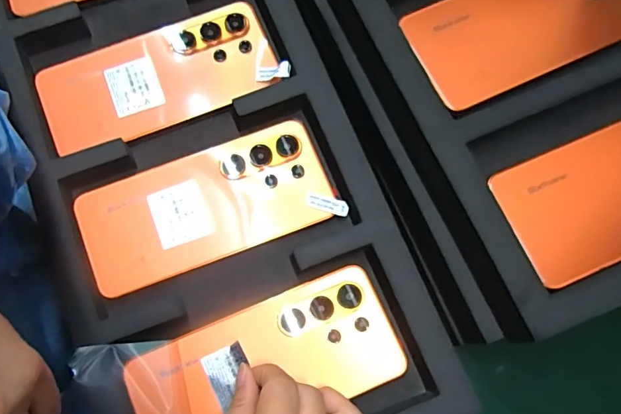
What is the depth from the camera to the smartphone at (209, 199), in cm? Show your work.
Opposite edges: (85, 250), (323, 166)
Actual span across the view ~ 17.3 cm
Span in pixels = sqrt((323 - 85)**2 + (250 - 166)**2) = 252 px
Focal length ~ 450 px
Depth = focal length * actual span / span in pixels = 450 * 17.3 / 252 = 30.9 cm
